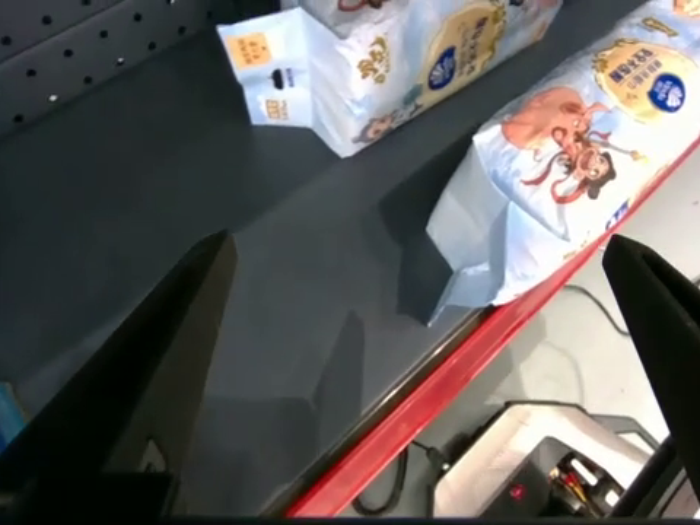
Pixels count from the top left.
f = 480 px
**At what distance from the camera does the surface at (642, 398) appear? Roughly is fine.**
Its depth is about 1.11 meters.

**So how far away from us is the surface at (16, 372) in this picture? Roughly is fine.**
The surface at (16, 372) sits about 0.27 meters away.

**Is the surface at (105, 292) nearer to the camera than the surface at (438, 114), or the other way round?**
The surface at (105, 292) is the nearer one.

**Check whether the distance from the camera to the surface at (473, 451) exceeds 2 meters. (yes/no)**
No.

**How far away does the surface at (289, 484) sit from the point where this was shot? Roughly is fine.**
About 0.25 meters from the camera.

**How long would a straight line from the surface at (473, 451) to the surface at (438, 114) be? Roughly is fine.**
Around 0.81 meters.

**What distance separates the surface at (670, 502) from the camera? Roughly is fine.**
0.35 meters or so.

